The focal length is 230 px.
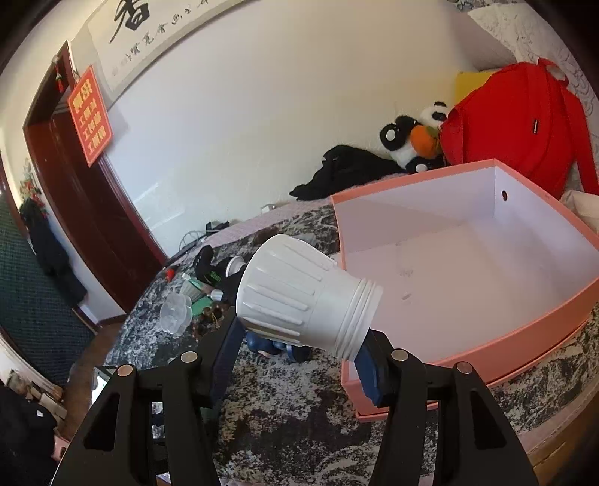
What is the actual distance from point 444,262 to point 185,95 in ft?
3.274

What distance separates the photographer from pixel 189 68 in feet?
2.008

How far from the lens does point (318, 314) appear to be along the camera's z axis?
8.9cm

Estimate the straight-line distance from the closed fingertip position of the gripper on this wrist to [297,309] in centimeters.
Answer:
4.1

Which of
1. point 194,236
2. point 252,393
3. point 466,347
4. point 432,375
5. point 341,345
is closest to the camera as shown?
point 432,375

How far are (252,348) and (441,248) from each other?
0.358 m

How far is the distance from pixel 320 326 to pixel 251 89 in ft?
2.846

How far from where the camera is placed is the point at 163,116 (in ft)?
2.386

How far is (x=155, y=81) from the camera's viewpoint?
2.075ft

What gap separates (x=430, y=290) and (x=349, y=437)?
0.755 ft

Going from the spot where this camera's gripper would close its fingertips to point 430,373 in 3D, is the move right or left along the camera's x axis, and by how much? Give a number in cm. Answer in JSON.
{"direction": "right", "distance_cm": 4.9}

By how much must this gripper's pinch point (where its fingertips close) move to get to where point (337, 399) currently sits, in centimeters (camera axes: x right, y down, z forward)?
(5.1, 13.8, 10.4)

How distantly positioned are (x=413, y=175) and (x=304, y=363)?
1.125ft

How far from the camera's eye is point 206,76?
2.089ft

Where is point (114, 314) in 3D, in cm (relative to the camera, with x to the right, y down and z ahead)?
(-168.2, 57.1, 162.5)

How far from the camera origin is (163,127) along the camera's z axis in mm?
755

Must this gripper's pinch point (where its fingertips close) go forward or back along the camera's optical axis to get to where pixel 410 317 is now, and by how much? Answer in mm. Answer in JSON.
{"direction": "forward", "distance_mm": 149}

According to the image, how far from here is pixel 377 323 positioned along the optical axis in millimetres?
296

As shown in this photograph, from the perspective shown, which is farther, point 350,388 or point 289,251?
point 350,388

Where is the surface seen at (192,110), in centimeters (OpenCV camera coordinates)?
(-39.9, -56.9, 71.6)

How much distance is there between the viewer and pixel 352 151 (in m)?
0.738

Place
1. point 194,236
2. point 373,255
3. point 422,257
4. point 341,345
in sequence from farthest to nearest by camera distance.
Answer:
point 194,236
point 373,255
point 422,257
point 341,345

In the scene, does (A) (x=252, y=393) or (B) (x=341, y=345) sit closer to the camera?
(B) (x=341, y=345)

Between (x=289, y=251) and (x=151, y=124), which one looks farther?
(x=151, y=124)

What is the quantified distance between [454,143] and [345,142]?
43.6cm

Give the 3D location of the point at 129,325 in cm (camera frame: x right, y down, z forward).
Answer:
(-53.4, 23.2, 58.6)

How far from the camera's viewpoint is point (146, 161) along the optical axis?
0.842 metres
